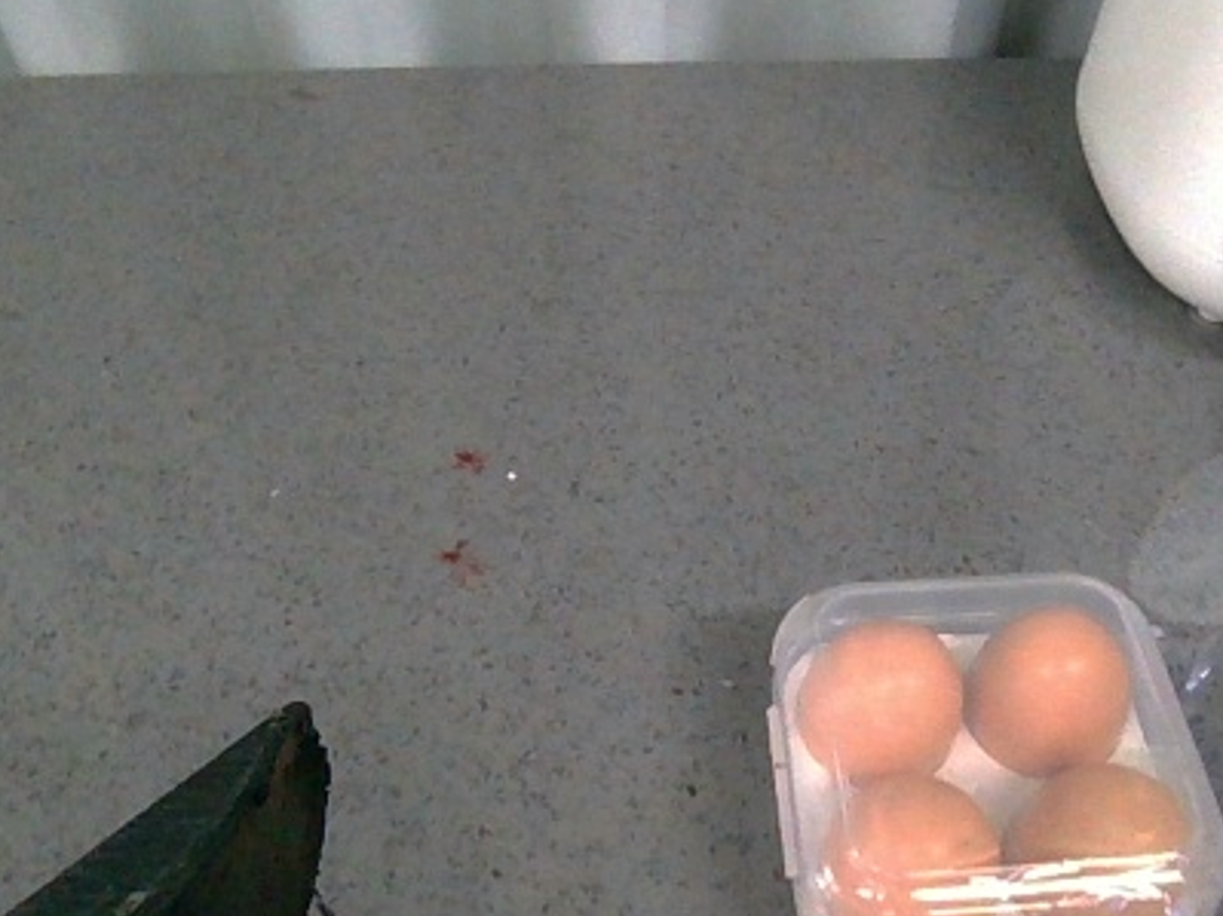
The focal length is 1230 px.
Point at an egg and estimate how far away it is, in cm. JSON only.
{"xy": [1052, 675], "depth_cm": 30.6}
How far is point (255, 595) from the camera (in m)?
0.388
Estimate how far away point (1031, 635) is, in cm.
31.2
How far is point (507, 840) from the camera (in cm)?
33.1
